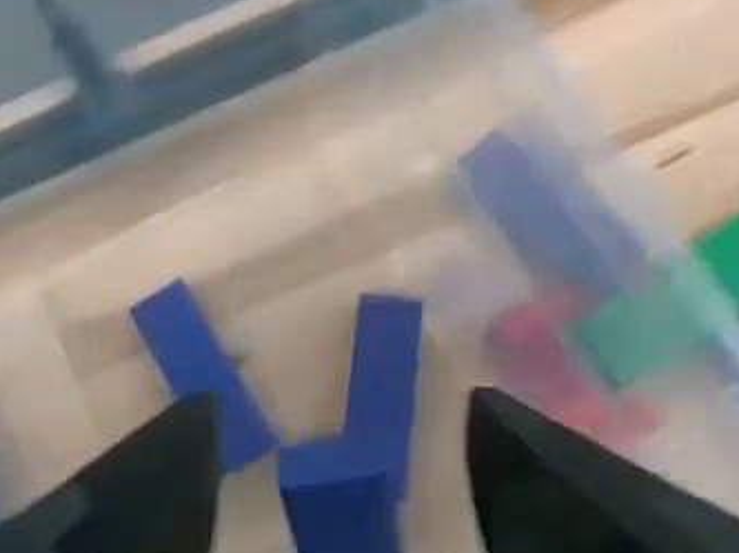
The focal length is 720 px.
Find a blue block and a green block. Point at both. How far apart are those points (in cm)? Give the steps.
Blue block: at (169, 316), depth ≈ 29.6 cm
Green block: at (651, 325), depth ≈ 27.1 cm
Gap across the image ≈ 18.6 cm
Depth gap = 29.6 − 27.1 = 2.5 cm
Distance = √(gap across the image² + depth gap²) = √(18.6² + 2.5²) = 18.8 cm
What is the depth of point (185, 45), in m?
0.324
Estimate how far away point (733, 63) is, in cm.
30.1
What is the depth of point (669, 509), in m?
0.068
